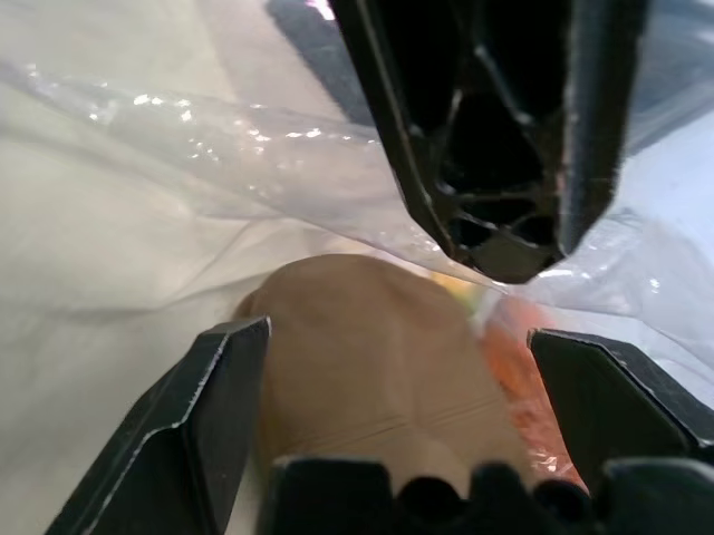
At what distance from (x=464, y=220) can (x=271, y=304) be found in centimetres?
11.4

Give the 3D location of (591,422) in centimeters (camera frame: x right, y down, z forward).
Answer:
(4.4, 2.8, 7.9)

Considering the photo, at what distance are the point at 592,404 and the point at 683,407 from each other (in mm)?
17

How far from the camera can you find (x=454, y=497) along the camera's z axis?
0.057m

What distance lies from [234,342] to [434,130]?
0.050 metres

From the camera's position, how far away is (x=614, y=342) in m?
0.079

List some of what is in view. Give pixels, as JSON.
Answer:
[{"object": "cap", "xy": [369, 334]}]

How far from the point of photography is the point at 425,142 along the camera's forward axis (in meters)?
0.062

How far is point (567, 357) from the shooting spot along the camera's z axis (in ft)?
0.286

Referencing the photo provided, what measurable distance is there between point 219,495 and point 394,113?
0.211ft

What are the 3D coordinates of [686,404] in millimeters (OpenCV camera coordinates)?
(49, 20, 64)

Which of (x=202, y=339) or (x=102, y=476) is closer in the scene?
(x=102, y=476)

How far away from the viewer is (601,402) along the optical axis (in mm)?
76

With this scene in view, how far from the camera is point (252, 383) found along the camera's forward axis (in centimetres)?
9.0

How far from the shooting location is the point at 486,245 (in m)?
0.076

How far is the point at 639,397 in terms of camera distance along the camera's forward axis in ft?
0.219
